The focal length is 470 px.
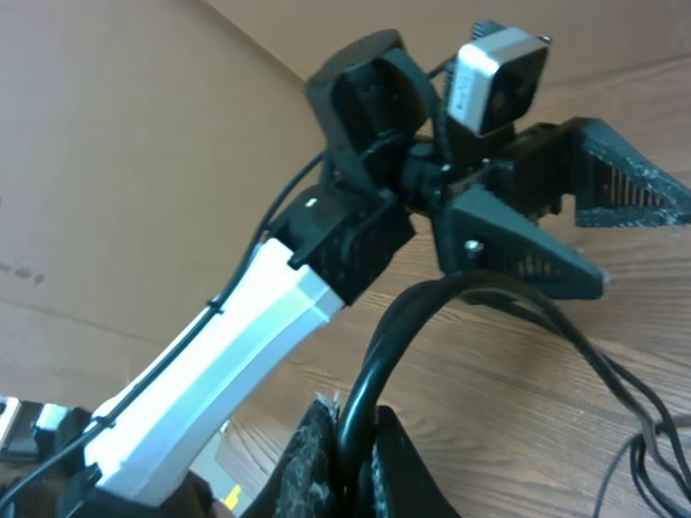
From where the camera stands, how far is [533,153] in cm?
26.5

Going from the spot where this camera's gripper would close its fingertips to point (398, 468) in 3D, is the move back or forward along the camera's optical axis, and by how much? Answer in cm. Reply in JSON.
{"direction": "back", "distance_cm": 2.8}

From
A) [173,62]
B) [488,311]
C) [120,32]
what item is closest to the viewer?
[488,311]

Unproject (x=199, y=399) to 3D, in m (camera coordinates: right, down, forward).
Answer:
(-0.094, 0.091, 0.307)

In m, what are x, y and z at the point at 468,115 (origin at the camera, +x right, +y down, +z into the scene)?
(0.066, -0.077, 0.248)

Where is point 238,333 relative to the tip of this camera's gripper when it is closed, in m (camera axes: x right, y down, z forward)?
(-0.073, 0.014, 0.212)

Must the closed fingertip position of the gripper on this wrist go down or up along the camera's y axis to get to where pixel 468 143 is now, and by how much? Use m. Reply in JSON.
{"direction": "up", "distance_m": 0.101}

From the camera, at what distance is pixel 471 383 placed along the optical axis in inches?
24.60

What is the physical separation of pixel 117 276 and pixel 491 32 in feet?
2.695

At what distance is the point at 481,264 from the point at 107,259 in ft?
2.599

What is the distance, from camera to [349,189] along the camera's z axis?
0.339 meters

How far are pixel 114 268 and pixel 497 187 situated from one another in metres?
0.789

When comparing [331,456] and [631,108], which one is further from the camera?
[631,108]

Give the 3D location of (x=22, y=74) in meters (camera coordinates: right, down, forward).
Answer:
(-0.514, -0.295, 0.759)

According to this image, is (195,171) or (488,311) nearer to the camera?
(488,311)

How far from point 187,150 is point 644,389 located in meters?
0.851

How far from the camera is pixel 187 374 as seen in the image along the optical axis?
12.05 inches

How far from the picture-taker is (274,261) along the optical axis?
0.323 meters

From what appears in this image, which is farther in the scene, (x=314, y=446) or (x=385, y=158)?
(x=385, y=158)

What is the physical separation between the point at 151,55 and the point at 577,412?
90.3cm

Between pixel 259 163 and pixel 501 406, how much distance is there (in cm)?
71.4

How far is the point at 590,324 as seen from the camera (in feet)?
1.759

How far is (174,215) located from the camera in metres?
0.930

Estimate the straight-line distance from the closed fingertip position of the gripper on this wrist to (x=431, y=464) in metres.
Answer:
0.593

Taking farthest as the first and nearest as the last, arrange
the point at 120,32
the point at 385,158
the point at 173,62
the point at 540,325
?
the point at 173,62 > the point at 120,32 > the point at 540,325 > the point at 385,158

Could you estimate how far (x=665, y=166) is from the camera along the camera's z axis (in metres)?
0.540

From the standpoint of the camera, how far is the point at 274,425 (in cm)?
90.9
